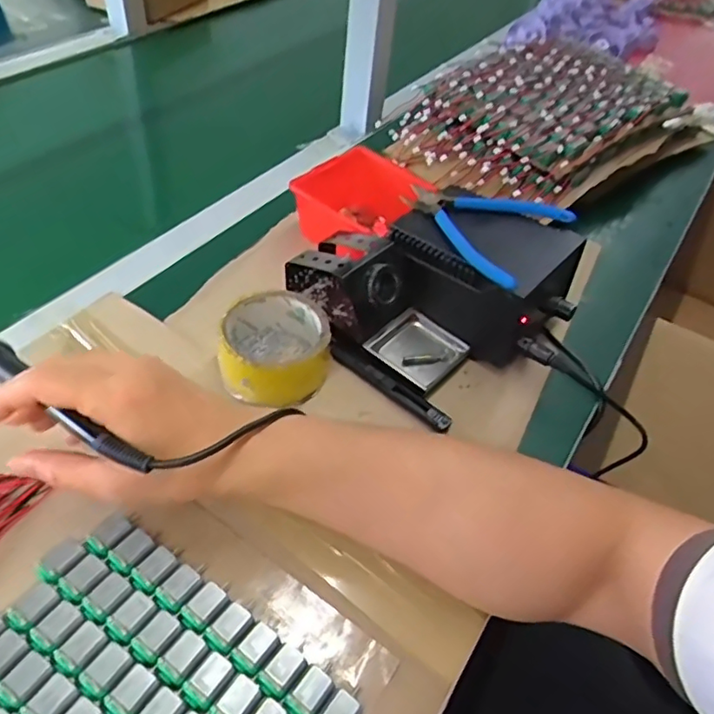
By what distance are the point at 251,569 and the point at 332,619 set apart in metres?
0.06

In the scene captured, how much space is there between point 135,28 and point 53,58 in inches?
5.59

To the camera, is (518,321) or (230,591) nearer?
(230,591)

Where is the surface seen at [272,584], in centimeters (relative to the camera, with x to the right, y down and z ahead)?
(-5.3, 14.3, 37.6)

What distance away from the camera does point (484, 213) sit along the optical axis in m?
0.54

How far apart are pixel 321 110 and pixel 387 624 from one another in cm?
68.2

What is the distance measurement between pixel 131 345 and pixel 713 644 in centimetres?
44.3

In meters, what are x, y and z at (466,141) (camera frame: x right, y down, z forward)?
(0.127, -0.252, 0.694)

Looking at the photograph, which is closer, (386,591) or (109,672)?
(109,672)

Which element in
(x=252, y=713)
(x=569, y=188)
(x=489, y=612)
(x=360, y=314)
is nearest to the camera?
(x=252, y=713)

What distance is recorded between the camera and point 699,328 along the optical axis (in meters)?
1.20

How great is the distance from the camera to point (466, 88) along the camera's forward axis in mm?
699

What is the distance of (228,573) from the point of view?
1.244 ft

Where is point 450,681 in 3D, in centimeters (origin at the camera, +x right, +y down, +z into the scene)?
(5.5, 19.2, 35.2)

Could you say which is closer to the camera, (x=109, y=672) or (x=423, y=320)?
(x=109, y=672)

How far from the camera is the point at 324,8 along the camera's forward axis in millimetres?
1099

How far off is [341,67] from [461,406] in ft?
1.63

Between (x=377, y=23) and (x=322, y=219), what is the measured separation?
0.27 meters

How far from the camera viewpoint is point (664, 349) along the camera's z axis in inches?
29.54

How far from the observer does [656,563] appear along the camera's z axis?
1.125 ft

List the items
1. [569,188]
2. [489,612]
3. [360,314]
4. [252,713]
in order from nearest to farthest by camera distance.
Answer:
1. [252,713]
2. [489,612]
3. [360,314]
4. [569,188]

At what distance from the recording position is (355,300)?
1.607ft

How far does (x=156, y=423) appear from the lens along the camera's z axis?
1.081 ft
